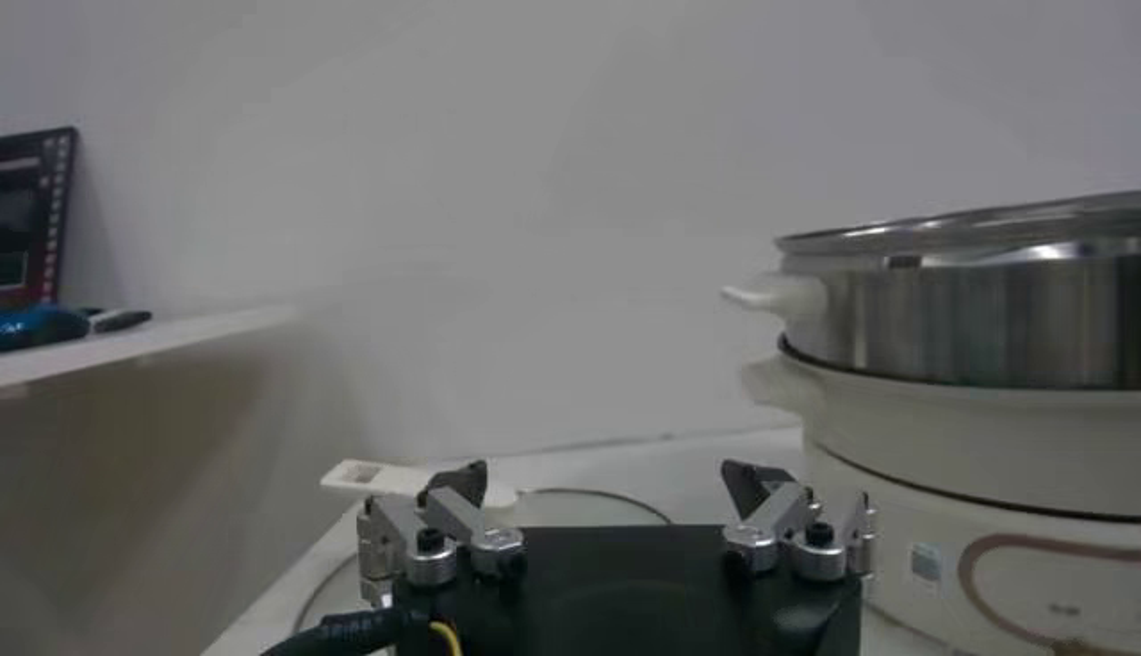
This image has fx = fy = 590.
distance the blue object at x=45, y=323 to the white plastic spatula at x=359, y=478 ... 249 mm
